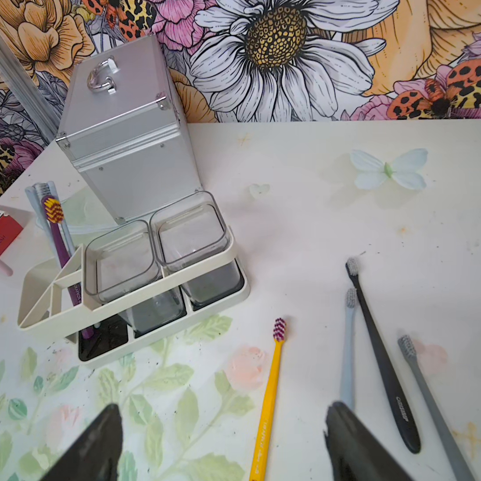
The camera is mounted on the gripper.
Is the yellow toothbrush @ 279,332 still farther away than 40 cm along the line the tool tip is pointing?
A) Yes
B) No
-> B
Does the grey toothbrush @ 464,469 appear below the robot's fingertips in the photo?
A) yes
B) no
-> A
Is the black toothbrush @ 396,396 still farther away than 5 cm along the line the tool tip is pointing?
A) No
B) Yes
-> B
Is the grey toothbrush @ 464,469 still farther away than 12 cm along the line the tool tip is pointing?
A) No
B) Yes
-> A
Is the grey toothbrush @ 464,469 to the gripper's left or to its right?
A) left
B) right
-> B
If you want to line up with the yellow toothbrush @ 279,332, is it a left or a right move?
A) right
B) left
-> A
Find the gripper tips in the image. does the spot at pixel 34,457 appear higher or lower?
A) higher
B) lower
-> B
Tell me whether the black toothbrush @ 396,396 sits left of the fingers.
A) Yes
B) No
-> B
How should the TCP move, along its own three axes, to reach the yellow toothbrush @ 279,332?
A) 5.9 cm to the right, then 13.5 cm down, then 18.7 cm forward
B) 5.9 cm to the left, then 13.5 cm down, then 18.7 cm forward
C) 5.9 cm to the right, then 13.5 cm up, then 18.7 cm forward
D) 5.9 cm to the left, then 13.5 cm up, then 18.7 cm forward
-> A
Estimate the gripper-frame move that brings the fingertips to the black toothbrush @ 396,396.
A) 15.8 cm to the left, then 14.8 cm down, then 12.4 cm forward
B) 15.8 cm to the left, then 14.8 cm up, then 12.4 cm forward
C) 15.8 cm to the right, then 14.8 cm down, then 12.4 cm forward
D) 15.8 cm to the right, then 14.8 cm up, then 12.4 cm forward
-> C
